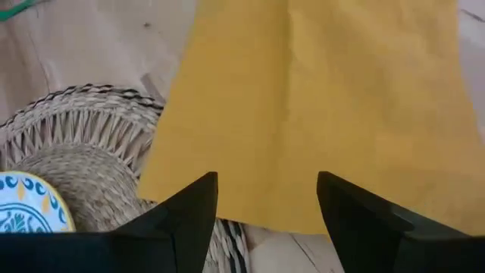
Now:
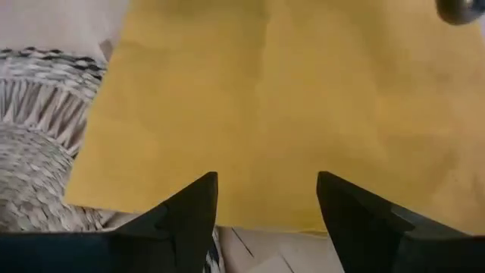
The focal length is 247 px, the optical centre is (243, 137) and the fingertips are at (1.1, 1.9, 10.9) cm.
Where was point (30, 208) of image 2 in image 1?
[101, 205]
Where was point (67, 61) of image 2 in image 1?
[118, 93]
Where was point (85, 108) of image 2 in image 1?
[134, 128]
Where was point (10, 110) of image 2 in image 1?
[78, 132]
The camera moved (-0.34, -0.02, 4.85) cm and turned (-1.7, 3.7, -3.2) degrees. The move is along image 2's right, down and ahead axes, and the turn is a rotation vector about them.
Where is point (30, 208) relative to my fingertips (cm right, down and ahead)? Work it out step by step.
In image 1: (101, 205)
Lens distortion: small
With the camera's turn undone = (101, 205) rotated by (1.7, -3.7, 3.2) degrees = (77, 191)
Parallax in x = 77 - 30 = 47 px
Pixels from centre = 77 - 243 = -166 px
Depth = (focal length * move right - pixels from centre * move ahead) / parallax = (247 * (-0.34) - (-166) * 4.85) / 47 = (-83.98 - (-805.1)) / 47 = 721.12 / 47 = 15.3 cm
Right of the camera: about -13.4 cm
Down from the camera: about 4.5 cm
From the fingertips = (right, down, depth) - fingertips = (-13.4, 4.5, 15.3) - (1.1, 1.9, 10.9) = (-14.5, 2.6, 4.4) cm
Between the fingers? no
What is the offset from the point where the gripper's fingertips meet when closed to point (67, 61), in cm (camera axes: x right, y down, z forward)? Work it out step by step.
In image 1: (118, 93)
Lens distortion: small
With the camera's turn undone = (118, 93) rotated by (1.7, -3.7, 3.2) degrees = (99, 76)
Parallax in x = 99 - 67 = 32 px
Pixels from centre = 99 - 243 = -144 px
Depth = (focal length * move right - pixels from centre * move ahead) / parallax = (247 * (-0.34) - (-144) * 4.85) / 32 = (-83.98 - (-698.4)) / 32 = 614.42 / 32 = 19.2 cm
Right of the camera: about -13.9 cm
Down from the camera: about -6.0 cm
From the fingertips = (right, down, depth) - fingertips = (-13.9, -6.0, 19.2) - (1.1, 1.9, 10.9) = (-15.0, -7.9, 8.3) cm
Between the fingers? no
